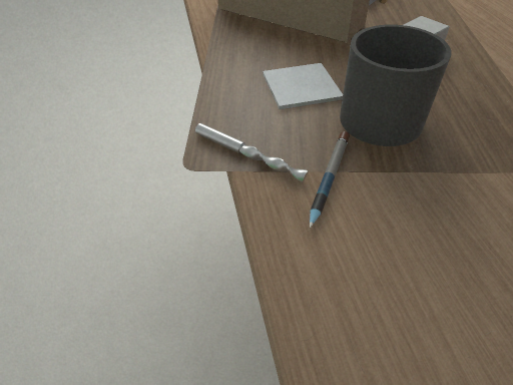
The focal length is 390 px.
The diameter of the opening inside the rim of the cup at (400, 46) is 7.5 cm.
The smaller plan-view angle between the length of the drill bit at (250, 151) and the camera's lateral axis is 35 degrees.
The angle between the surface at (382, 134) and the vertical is 1 degree.
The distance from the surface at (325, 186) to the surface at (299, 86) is 15.5 cm.
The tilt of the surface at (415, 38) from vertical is 1 degree.
